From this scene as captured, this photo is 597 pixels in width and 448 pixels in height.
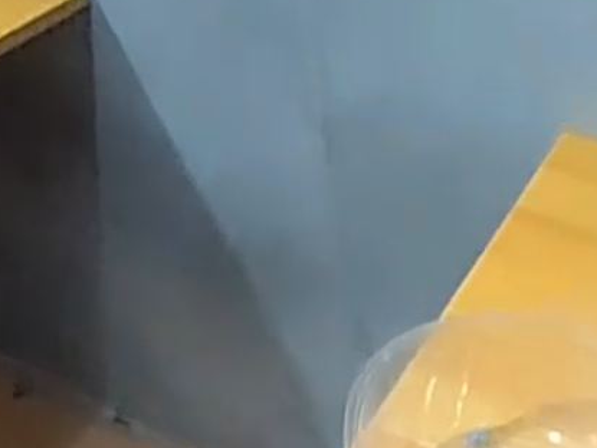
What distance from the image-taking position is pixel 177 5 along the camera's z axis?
2.694 ft

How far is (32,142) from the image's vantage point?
3.495 feet

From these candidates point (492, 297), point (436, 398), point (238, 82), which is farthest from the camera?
point (238, 82)

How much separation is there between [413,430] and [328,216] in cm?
36.7

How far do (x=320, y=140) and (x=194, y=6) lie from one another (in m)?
0.140

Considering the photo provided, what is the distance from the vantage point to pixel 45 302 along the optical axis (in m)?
1.141

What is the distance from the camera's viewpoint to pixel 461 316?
54.8cm

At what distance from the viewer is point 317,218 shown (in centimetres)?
85.6

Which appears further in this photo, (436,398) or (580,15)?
(580,15)

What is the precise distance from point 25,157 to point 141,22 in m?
0.302

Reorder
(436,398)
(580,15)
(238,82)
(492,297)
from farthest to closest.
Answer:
(238,82) → (580,15) → (492,297) → (436,398)

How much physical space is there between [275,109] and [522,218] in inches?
10.70

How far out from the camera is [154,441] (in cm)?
110.0

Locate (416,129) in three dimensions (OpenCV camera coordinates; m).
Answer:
(0.084, -0.067, 0.767)

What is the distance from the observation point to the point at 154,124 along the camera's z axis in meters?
0.894

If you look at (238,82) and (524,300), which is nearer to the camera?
(524,300)

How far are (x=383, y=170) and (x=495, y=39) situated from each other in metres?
0.140

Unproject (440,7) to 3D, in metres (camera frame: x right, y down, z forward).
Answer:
(0.095, -0.144, 0.713)

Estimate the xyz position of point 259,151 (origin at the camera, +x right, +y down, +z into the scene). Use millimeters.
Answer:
(-31, -58, 857)

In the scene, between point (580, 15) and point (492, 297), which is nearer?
point (492, 297)

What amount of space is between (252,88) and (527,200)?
276 mm

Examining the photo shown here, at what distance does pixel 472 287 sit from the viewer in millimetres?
571

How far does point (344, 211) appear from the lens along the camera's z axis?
0.833 metres
